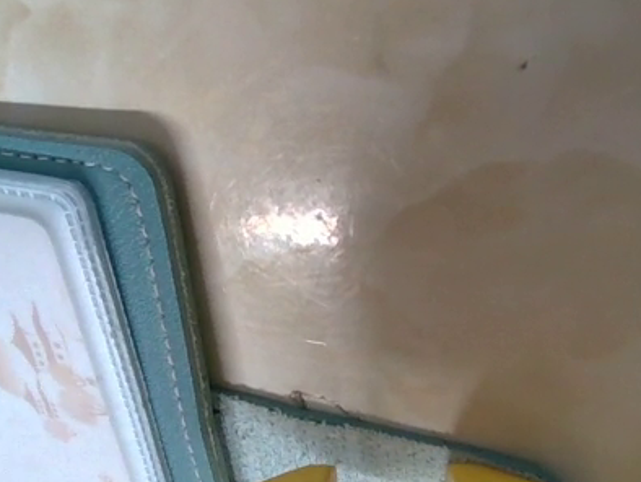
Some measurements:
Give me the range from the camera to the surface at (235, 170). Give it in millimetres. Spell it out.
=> Eighty-one millimetres
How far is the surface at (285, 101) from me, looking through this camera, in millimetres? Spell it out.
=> Seventy-three millimetres
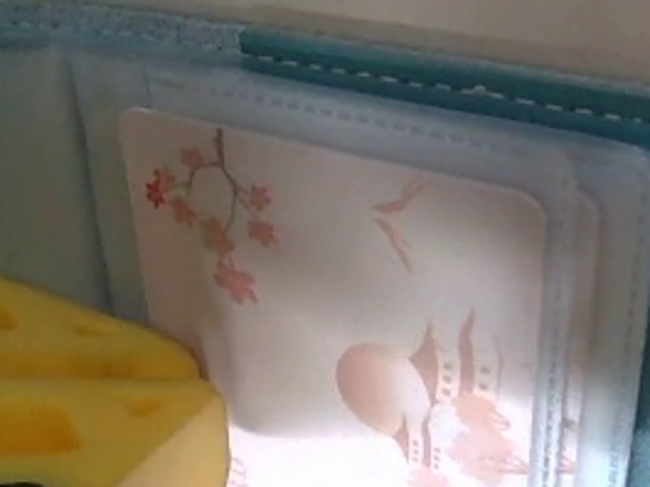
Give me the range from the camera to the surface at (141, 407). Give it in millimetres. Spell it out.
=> One hundred fourteen millimetres
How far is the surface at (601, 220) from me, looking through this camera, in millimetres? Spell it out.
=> Ninety-three millimetres
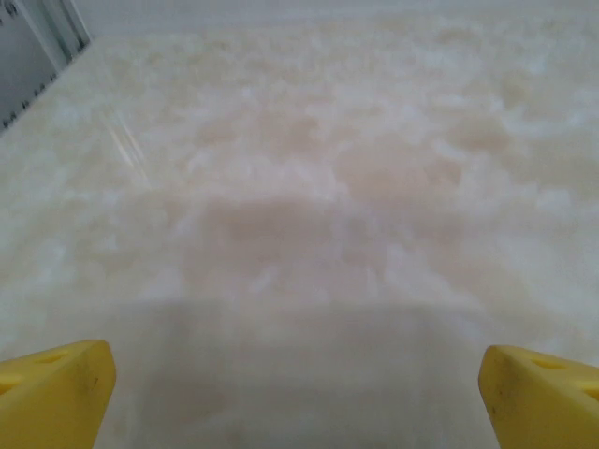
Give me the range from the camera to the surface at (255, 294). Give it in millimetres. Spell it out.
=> One hundred seventy-two millimetres
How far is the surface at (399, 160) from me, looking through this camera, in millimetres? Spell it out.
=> Two hundred twenty-three millimetres
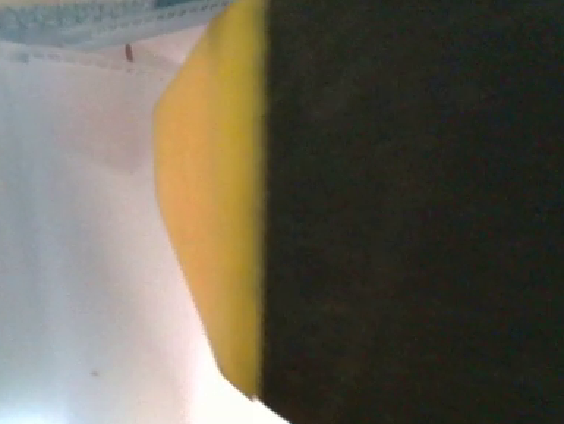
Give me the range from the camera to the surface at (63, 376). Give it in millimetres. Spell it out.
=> One hundred two millimetres
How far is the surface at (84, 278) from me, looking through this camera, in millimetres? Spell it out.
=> Ninety-eight millimetres
